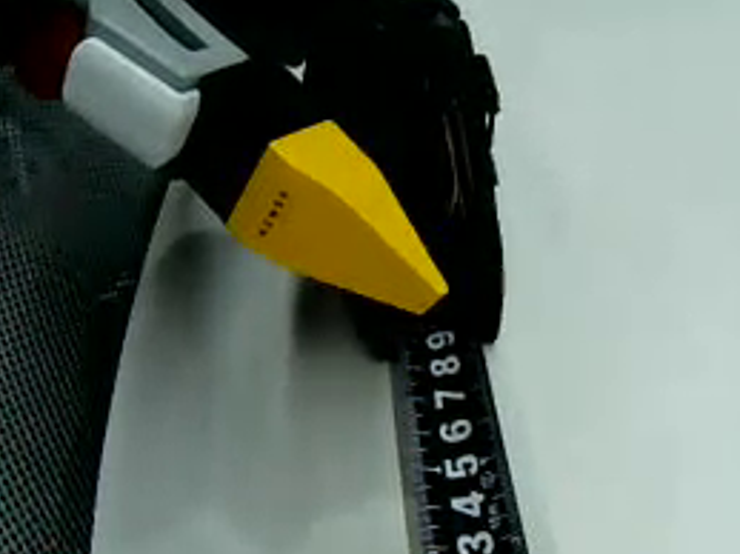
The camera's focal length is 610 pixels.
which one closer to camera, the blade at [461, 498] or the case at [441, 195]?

the blade

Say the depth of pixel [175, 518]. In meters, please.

0.160m

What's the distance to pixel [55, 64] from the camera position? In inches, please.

5.0in

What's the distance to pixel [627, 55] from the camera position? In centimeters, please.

26.5cm

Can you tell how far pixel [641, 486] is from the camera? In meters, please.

0.131m

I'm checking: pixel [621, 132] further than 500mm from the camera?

no

